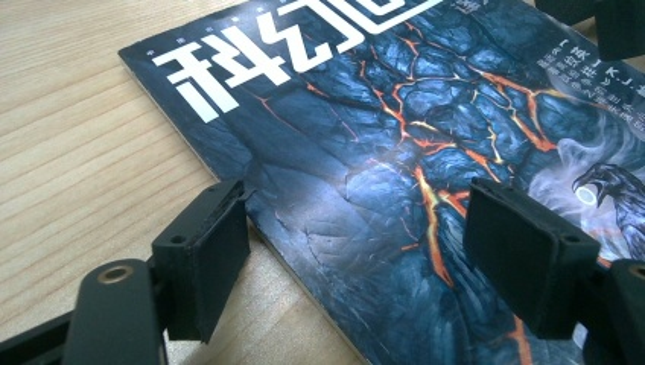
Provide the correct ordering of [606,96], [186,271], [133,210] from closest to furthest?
[186,271] → [133,210] → [606,96]

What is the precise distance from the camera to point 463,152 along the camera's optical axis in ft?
0.369

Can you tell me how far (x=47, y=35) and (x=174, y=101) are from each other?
0.083m

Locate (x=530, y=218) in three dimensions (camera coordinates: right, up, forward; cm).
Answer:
(4.3, -0.7, 6.9)

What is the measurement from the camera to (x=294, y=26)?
0.149 m

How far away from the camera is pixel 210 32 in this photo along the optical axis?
0.462 ft

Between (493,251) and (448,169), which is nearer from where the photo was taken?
(493,251)

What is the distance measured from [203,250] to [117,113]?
98 millimetres

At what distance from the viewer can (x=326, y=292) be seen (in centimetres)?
8.7

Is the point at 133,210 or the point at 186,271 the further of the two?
the point at 133,210

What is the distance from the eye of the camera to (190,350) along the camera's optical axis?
0.091 m

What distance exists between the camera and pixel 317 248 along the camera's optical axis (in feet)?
0.302

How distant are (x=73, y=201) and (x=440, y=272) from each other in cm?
12.1

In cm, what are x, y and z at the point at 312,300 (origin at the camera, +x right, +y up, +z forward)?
(-0.3, -3.5, 9.9)

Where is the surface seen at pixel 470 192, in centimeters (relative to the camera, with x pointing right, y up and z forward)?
(4.0, -0.3, 8.9)

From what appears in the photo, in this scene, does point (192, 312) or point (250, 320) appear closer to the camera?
point (192, 312)

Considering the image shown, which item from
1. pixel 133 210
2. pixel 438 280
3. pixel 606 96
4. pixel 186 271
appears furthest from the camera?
pixel 606 96

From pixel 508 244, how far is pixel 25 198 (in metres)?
0.148

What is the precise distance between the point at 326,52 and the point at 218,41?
0.045m

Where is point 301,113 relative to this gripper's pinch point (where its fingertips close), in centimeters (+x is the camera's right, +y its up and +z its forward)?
(-1.7, 3.2, 0.3)

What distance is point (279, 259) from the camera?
9.7 centimetres

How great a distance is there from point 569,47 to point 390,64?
3.67 inches

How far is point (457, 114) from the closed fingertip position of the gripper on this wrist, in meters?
0.054

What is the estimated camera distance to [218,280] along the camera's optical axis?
0.240 feet

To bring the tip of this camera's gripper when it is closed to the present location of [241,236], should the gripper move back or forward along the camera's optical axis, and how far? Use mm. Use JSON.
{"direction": "back", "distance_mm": 27}

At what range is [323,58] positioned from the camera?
0.444ft

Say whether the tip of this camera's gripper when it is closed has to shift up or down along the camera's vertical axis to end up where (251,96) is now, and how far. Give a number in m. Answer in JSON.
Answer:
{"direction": "up", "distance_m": 0.039}
